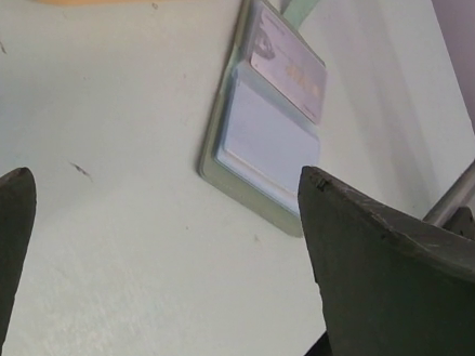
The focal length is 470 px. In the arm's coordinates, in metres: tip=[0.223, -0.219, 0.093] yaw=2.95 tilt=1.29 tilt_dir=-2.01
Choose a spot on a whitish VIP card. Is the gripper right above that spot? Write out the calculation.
Whitish VIP card: pixel (285, 61)
Where the gripper would land: (44, 207)
Gap right in the picture ≈ 0.174 m
Gap up in the picture ≈ 0.120 m
Picture right, in the arm's axes = (cos(yaw), sin(yaw)) = (cos(2.95), sin(2.95)) = (-0.982, 0.190)
Picture up, in the arm's axes = (-sin(yaw), cos(yaw)) = (-0.190, -0.982)
Move = gap right * picture right + gap up * picture up = 0.174 * (-0.982, 0.190) + 0.120 * (-0.190, -0.982) = (-0.194, -0.085) m
Goal = tip + move = (0.223, -0.219) + (-0.194, -0.085) = (0.029, -0.304) m
Length of the move = sqrt((-0.194)^2 + (-0.085)^2) = 0.212 m
Lined up (within 0.02 m)? 0.212 >= 0.02, so no
